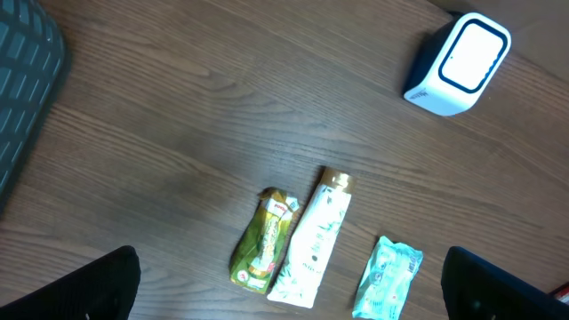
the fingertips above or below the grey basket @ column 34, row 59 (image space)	Below
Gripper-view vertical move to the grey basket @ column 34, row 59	Up
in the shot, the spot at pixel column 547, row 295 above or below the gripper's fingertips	Below
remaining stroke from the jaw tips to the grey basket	0.242 meters
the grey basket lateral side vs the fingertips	Left
